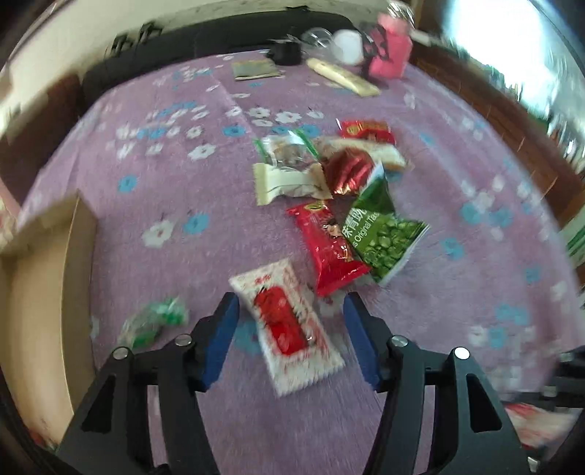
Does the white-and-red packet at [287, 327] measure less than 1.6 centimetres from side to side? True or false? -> False.
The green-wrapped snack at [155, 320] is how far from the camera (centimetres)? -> 10.2
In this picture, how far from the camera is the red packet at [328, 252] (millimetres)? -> 127
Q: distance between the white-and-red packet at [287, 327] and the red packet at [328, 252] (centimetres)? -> 4.8
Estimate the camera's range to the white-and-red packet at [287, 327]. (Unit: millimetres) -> 117
